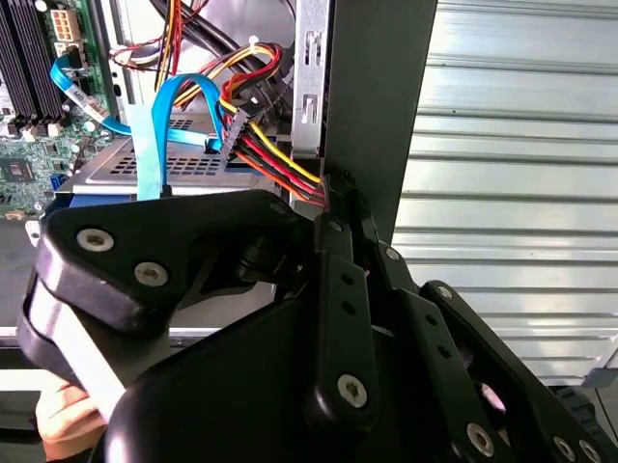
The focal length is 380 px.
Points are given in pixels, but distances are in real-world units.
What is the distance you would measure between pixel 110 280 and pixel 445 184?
0.34m

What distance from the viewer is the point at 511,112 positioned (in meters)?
0.33

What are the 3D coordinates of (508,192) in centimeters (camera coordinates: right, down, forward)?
(19.5, -3.6, 37.0)

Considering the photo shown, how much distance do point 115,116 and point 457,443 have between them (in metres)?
0.32

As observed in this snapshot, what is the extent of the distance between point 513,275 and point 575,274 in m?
0.07

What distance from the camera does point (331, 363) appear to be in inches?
2.72

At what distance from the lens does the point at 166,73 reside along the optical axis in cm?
23.4

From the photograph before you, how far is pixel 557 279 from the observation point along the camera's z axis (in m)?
0.43

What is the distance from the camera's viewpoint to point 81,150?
307 millimetres

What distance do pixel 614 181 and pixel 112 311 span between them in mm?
453

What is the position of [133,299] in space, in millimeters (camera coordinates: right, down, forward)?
(-31, 12, 67)

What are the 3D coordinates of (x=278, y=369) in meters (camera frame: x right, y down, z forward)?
(-0.005, 0.026, 0.071)

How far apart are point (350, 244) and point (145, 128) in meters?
0.07

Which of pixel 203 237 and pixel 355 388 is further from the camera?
pixel 203 237

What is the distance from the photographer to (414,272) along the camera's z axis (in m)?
0.42

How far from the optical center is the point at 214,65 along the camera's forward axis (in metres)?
0.23

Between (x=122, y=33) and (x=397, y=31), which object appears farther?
(x=122, y=33)

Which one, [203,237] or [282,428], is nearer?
[282,428]

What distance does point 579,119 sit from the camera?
13.06 inches

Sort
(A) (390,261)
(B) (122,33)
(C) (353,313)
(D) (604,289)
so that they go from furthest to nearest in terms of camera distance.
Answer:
(D) (604,289)
(B) (122,33)
(A) (390,261)
(C) (353,313)

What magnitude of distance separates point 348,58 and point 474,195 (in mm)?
276

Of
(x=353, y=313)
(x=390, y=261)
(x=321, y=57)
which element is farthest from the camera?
(x=321, y=57)

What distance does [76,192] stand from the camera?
188 mm
